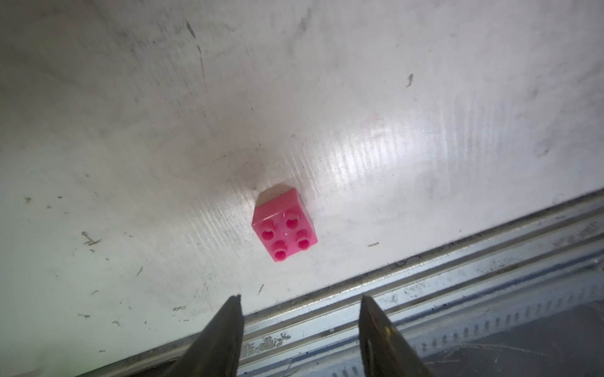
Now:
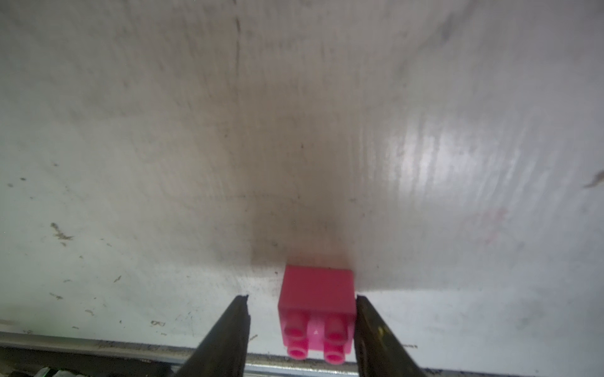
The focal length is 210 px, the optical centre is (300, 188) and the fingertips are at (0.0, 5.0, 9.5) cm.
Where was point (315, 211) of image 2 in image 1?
[273, 151]
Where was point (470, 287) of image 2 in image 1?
[386, 175]
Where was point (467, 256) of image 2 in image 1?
[373, 152]
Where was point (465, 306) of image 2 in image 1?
[391, 192]
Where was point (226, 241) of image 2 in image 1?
[220, 198]
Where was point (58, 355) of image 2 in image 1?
out of view
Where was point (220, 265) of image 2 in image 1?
[220, 222]
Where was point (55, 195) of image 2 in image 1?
[86, 203]
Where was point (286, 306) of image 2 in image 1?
[259, 222]
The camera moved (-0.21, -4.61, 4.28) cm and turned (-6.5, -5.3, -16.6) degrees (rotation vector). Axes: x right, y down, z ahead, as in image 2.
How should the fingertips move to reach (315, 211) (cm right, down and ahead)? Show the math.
In image 1: (273, 151)
Lens distortion: small
With the camera's turn undone = (273, 151) rotated by (6.5, 5.3, 16.6) degrees = (307, 123)
Shift in y = 123 − 211 = -88 px
Pixels from centre = 123 − 188 = -65 px
Depth = (focal length × move down − pixels from centre × move ahead) / shift = (210 × (-4.61) − (-65) × 4.28) / (-88) = (-968.1 − (-278.2)) / (-88) = -689.9 / (-88) = 7.8 cm
Right of the camera = (x − centre x) × depth / focal length = (315 − 300) × 7.8 / 210 = 0.6 cm
Down from the camera = (y − centre y) × depth / focal length = (211 − 188) × 7.8 / 210 = 0.9 cm
Offset = (right, down, depth) − fingertips = (0.6, 0.9, 7.8) − (0.0, 5.0, 9.5) = (0.6, -4.1, -1.7) cm
Would closing now pinch that exact spot? no
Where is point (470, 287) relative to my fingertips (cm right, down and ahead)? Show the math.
In image 1: (386, 175)
Lens distortion: small
With the camera's turn undone = (386, 175) rotated by (6.5, 5.3, 16.6) degrees = (414, 180)
Shift in y = 180 − 287 = -107 px
Pixels from centre = 180 − 188 = -8 px
Depth = (focal length × move down − pixels from centre × move ahead) / shift = (210 × (-4.61) − (-8) × 4.28) / (-107) = (-968.1 − (-34.24)) / (-107) = -933.86 / (-107) = 8.7 cm
Right of the camera ≈ 7.1 cm
Down from the camera ≈ 3.9 cm
Offset = (right, down, depth) − fingertips = (7.1, 3.9, 8.7) − (0.0, 5.0, 9.5) = (7.1, -1.1, -0.8) cm
Would closing now pinch that exact spot? no
